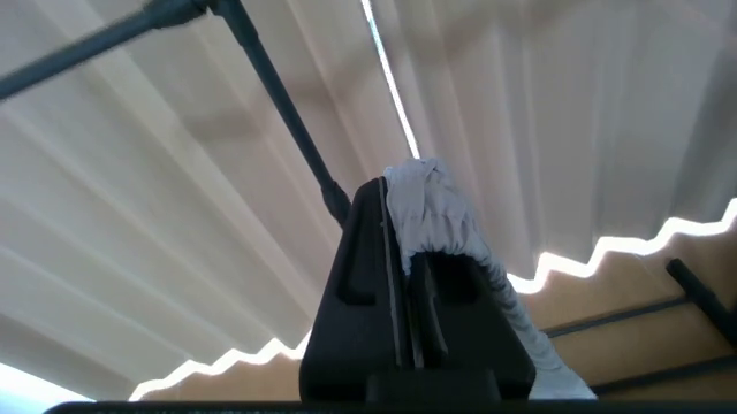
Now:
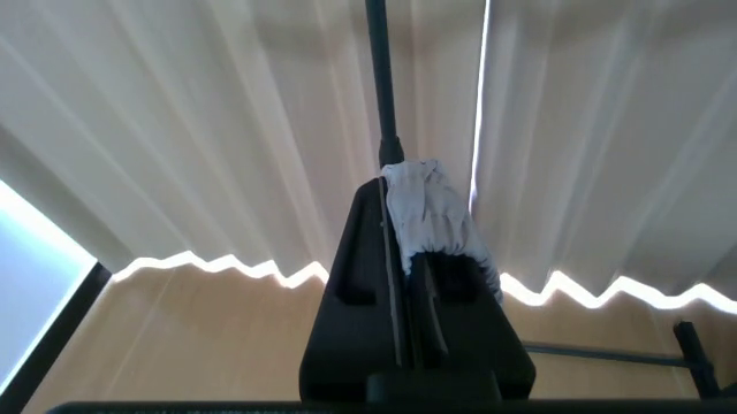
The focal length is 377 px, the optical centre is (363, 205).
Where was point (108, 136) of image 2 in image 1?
[75, 271]
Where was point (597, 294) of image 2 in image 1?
[586, 262]
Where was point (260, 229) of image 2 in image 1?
[252, 311]
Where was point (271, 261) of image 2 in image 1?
[274, 339]
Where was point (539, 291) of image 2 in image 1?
[532, 277]
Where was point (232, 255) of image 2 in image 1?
[233, 349]
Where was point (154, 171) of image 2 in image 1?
[131, 290]
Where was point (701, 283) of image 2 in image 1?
[670, 217]
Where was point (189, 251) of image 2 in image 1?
[189, 360]
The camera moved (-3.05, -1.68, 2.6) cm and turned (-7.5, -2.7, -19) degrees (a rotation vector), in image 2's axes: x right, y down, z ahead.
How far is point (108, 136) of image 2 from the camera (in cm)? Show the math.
Match in image 1: (75, 271)
Lens distortion: small
Without the rotation = (75, 271) rotated by (7.5, 2.7, 19) degrees = (104, 130)
Parallax in y = 130 − 136 = -6 px, too small to triangulate
Depth ≈ 91.8 cm
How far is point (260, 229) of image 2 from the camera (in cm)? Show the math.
Match in image 1: (252, 311)
Lens distortion: small
Without the rotation = (252, 311) rotated by (7.5, 2.7, 19) degrees = (253, 222)
Parallax in x = 253 − 260 = -7 px, too small to triangulate
Depth ≈ 112.8 cm
